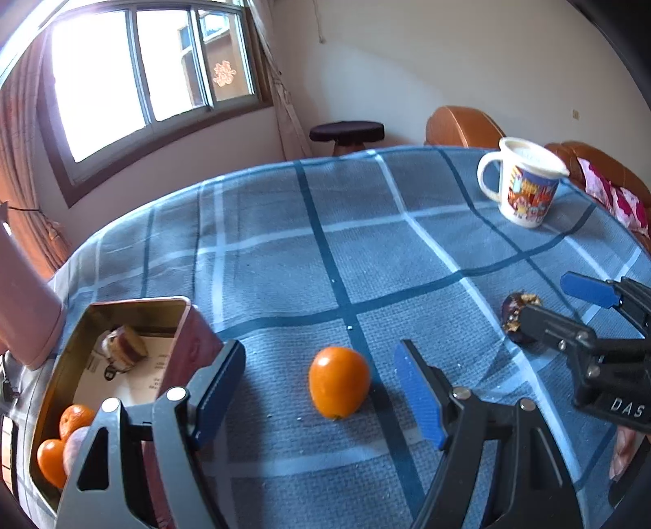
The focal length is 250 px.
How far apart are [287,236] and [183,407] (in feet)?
0.67

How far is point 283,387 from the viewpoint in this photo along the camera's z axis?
0.478 feet

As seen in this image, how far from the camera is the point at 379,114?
1873 mm

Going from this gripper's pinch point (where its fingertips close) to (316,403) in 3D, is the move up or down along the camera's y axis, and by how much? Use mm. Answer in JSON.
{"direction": "down", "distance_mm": 33}

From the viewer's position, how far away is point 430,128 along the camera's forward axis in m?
1.43

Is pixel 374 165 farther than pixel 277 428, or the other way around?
pixel 374 165

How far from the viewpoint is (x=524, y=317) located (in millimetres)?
106

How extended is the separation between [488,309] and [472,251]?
0.08m

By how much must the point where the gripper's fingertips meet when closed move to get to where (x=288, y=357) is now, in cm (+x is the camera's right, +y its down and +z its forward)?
(-2.0, 1.8, 3.1)

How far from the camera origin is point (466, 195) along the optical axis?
27.8 cm

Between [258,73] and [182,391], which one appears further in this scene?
[258,73]

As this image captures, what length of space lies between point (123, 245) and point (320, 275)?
0.885ft

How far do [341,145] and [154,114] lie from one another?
1.38 meters

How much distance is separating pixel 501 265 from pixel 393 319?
0.13 metres

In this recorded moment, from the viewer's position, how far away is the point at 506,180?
0.746 feet

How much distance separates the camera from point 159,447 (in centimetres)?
4.5

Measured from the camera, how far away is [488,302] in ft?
0.54

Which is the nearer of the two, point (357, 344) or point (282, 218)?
point (357, 344)

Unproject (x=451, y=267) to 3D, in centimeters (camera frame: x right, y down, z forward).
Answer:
(11.8, -1.0, 19.9)

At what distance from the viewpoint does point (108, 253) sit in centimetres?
25.3

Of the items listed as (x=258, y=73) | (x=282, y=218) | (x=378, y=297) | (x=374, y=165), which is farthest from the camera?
(x=258, y=73)

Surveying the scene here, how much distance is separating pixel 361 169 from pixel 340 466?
300 millimetres

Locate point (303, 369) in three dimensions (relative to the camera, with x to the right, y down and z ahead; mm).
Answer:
(-10, 59, 154)

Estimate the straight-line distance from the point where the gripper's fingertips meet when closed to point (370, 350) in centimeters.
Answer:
4.8

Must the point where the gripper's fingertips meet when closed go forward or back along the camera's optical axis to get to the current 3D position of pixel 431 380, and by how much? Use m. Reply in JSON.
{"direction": "back", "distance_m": 0.052}

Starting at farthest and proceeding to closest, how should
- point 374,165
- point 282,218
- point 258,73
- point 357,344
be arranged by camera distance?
point 258,73 > point 374,165 > point 282,218 > point 357,344

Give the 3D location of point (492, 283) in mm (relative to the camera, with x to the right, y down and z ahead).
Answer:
(155, 5, 183)
